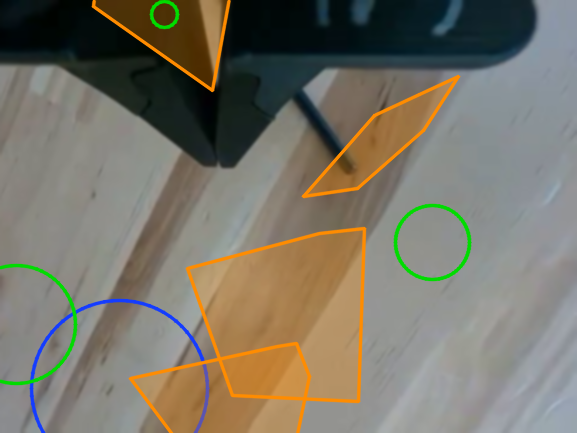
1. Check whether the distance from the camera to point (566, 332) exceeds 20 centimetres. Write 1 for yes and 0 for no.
0
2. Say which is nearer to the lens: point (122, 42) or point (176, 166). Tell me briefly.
Going with point (122, 42).
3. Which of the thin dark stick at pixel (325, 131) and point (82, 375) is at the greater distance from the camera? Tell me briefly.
Point (82, 375) is the farther one.
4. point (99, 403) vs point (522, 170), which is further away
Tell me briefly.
Farther: point (99, 403)
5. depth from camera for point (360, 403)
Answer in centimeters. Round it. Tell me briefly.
It's roughly 17 centimetres from the lens.
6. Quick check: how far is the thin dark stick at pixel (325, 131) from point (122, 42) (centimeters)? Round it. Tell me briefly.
roughly 12 centimetres
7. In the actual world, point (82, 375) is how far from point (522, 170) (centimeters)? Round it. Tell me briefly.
It comes to 21 centimetres.
